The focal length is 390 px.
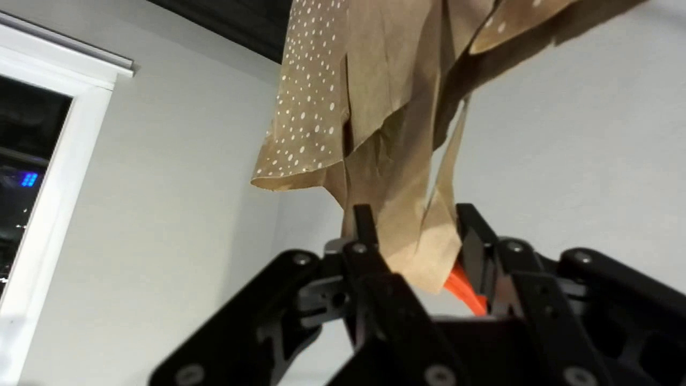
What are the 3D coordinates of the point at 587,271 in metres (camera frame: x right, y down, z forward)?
(0.070, 0.022, 0.114)

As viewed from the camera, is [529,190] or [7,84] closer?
[529,190]

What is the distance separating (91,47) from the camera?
3.951 ft

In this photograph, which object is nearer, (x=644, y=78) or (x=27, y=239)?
(x=644, y=78)

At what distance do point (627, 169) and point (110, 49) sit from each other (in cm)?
140.5

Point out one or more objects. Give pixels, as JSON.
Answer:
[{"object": "handles", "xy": [464, 289]}]

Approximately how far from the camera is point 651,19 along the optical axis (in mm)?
492

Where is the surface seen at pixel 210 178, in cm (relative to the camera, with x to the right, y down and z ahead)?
(-47.4, -5.4, 137.6)

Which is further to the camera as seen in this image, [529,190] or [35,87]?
[35,87]

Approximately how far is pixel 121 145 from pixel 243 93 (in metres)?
0.453

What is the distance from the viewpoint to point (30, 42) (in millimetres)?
1128

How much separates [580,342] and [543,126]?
596 millimetres

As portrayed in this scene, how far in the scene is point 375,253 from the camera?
125mm

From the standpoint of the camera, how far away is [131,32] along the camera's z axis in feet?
4.207

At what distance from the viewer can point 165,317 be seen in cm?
123.7

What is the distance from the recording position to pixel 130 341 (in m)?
1.179

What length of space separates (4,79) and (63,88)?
0.514 ft

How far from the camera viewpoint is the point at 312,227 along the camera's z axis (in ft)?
4.003
